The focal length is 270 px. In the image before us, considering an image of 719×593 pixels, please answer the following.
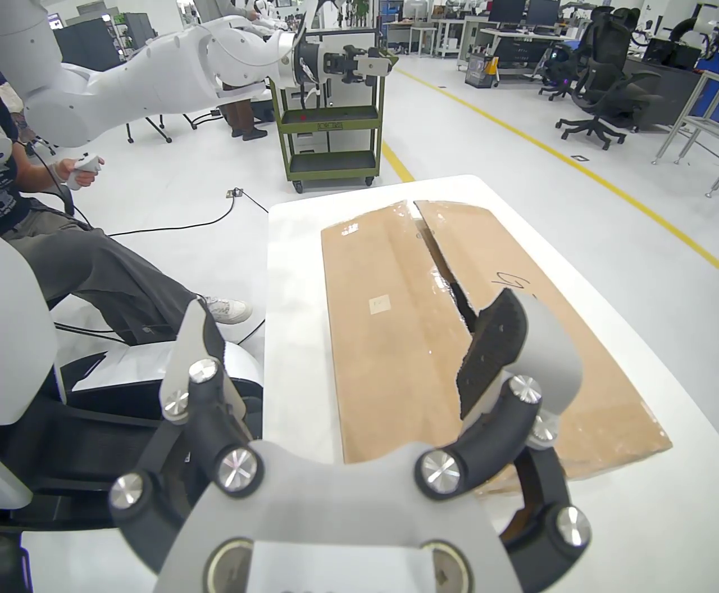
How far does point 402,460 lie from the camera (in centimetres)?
5.9

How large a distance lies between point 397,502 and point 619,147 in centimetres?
383.0

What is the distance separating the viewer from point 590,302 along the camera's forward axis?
0.434m

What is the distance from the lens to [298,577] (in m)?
0.043

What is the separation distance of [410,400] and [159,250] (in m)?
1.742

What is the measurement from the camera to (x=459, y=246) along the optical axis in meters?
0.290

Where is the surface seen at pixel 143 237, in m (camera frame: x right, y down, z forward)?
(-1.202, -0.313, 1.605)

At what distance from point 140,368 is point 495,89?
5280 mm

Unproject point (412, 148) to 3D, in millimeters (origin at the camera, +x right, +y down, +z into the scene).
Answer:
(617, -1276, 2380)

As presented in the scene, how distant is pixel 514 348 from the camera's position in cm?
7.5

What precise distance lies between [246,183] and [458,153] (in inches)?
71.39

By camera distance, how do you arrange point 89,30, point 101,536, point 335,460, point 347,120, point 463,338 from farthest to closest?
1. point 89,30
2. point 347,120
3. point 101,536
4. point 335,460
5. point 463,338

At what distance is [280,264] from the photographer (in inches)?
21.97

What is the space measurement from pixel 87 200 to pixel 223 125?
5.430 ft

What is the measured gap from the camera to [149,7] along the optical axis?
11.110 ft

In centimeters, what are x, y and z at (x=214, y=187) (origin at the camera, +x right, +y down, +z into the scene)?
(-95.9, -75.5, 198.7)

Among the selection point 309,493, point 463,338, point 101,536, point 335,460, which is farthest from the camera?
point 101,536

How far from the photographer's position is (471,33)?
4202 millimetres

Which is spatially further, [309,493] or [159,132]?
[159,132]

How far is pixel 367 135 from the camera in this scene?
74.81 inches

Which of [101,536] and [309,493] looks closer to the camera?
[309,493]

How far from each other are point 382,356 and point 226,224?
1686 millimetres

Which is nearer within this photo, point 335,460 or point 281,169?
point 335,460
